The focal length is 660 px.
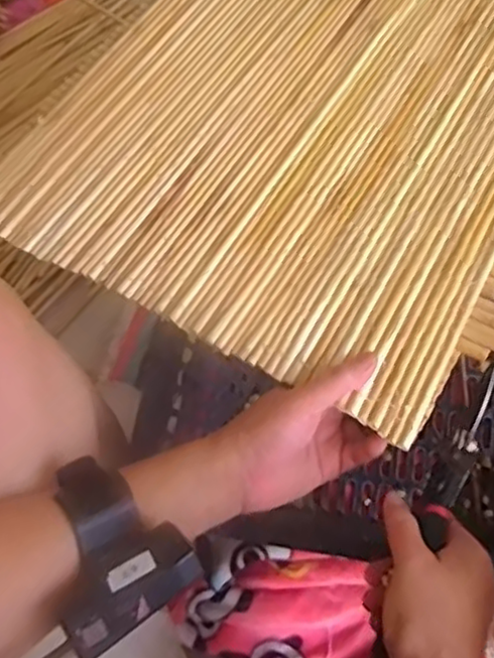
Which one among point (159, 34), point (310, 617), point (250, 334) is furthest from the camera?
point (310, 617)

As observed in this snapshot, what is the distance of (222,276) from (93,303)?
0.45m

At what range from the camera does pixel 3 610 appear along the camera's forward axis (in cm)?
38.1

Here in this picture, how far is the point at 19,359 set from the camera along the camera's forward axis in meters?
0.44

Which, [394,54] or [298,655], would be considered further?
[298,655]

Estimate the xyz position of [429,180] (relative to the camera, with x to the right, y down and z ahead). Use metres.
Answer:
(0.153, -0.124, 0.528)

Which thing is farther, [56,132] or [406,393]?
[56,132]

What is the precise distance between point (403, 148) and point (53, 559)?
0.39 meters

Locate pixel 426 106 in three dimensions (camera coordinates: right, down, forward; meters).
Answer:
(0.162, -0.201, 0.560)

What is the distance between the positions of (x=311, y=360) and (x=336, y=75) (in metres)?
0.28

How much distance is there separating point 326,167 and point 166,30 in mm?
241

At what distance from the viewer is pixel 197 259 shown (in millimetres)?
533

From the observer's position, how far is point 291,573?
0.77 meters

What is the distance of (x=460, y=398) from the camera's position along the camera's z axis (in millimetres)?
786

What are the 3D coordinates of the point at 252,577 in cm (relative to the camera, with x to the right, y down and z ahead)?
(1.1, 26.2, 77.3)

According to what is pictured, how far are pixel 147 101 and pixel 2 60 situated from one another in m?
0.57

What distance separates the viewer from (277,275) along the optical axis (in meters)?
0.52

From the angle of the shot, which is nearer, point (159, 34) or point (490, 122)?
point (490, 122)

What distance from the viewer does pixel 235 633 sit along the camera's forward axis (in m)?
0.77

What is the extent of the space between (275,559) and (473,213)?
1.499 ft

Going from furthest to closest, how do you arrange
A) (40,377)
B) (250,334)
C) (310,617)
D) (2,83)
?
(2,83) → (310,617) → (250,334) → (40,377)

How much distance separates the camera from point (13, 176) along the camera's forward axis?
0.61m

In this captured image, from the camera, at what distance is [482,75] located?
22.07 inches
